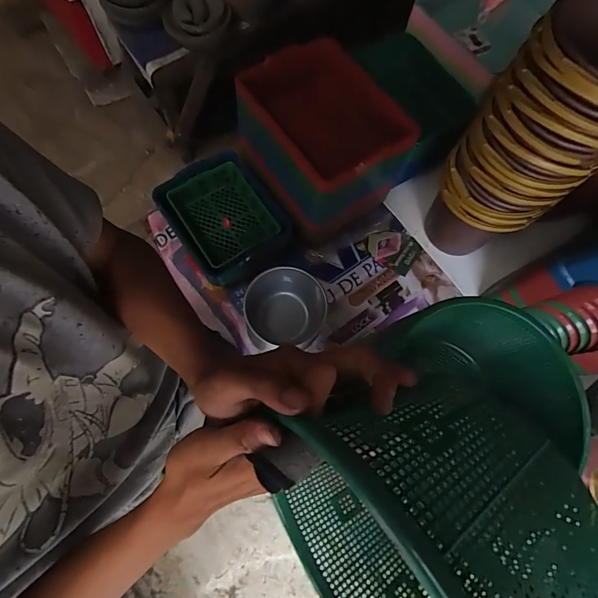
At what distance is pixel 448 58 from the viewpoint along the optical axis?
1.02 m

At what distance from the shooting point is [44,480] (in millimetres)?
304

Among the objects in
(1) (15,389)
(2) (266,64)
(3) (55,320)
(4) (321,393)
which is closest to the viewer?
(4) (321,393)

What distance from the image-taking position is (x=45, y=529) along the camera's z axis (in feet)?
0.99

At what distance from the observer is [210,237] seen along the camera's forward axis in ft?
3.51

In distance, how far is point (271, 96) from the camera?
3.177ft

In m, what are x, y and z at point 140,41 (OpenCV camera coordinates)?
(-0.519, -0.844, 1.222)

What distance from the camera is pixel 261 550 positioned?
4.156ft

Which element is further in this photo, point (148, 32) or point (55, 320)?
point (148, 32)

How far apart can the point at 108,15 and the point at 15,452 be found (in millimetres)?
1461

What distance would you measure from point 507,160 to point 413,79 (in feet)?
1.41

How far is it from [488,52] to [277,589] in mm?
1797

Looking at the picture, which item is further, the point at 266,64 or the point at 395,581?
the point at 266,64

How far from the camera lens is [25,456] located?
0.904 feet

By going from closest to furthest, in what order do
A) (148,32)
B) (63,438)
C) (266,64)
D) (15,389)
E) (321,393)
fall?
(321,393), (15,389), (63,438), (266,64), (148,32)

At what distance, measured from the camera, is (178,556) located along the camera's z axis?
48.34 inches

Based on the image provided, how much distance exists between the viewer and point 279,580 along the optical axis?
1.26m

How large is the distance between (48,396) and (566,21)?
0.94 m

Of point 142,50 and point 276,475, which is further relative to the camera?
point 142,50

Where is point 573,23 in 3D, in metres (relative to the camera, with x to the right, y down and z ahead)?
(0.480, -0.481, 0.651)

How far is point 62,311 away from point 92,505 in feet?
0.60

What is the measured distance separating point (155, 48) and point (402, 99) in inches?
32.83

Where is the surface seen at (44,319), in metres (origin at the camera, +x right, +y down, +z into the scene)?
(-0.199, 0.016, 0.290)
